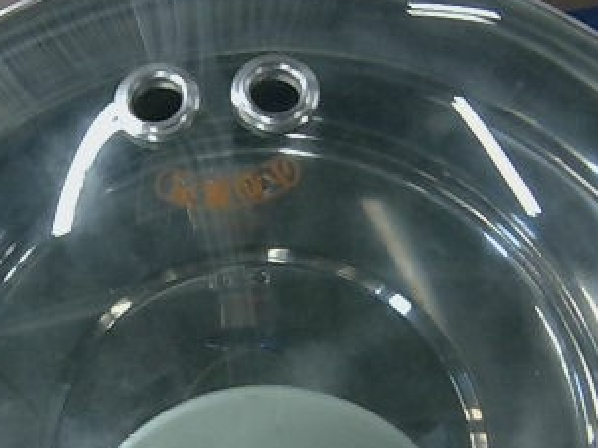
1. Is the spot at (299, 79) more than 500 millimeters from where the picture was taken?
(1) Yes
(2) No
(2) No
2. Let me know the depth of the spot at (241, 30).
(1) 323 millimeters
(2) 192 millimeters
(2) 192 millimeters
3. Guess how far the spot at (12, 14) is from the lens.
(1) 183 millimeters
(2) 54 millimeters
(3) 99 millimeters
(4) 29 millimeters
(1) 183 millimeters
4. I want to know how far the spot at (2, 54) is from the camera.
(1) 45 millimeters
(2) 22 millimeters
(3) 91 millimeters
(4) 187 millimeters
(4) 187 millimeters
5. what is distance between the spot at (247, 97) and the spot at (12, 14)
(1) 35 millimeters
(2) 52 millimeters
(2) 52 millimeters
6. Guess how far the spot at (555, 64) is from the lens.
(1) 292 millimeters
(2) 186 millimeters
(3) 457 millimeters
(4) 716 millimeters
(2) 186 millimeters
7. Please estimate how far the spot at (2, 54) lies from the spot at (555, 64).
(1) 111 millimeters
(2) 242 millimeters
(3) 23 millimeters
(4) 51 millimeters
(1) 111 millimeters
